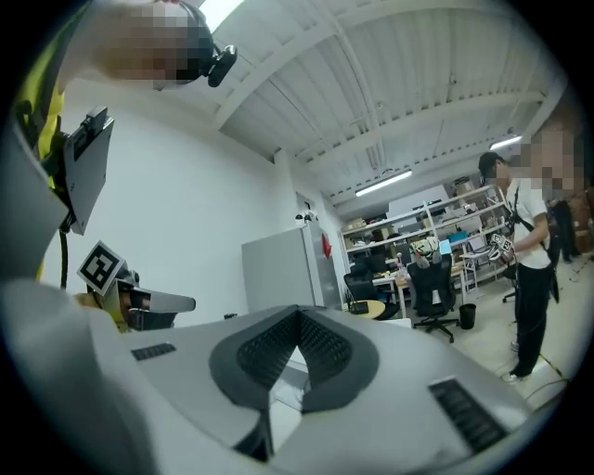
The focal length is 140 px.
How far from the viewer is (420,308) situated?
118.5 cm

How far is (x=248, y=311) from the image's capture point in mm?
976

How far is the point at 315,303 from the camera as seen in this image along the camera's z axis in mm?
712

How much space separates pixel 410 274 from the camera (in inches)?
52.47

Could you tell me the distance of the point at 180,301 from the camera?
17.2cm

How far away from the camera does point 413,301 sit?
1326 millimetres
